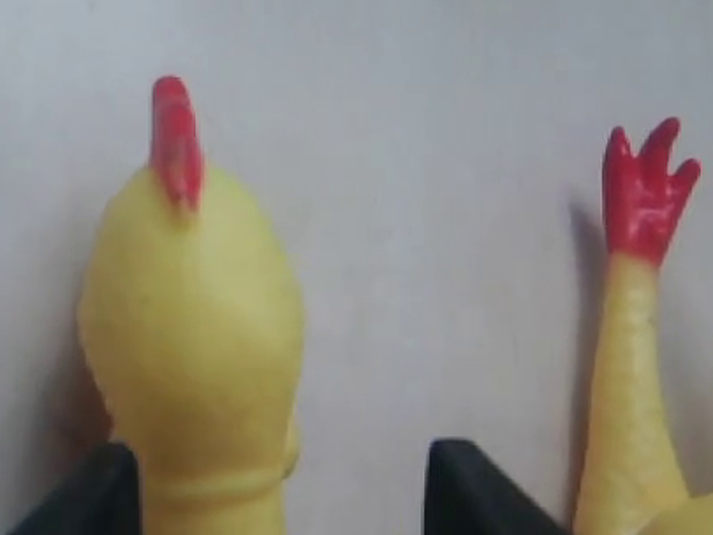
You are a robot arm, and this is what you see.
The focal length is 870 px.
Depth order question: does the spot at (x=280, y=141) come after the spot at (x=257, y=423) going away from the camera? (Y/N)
Y

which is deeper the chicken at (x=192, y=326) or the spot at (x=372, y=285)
spot at (x=372, y=285)

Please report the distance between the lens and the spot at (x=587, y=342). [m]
0.256

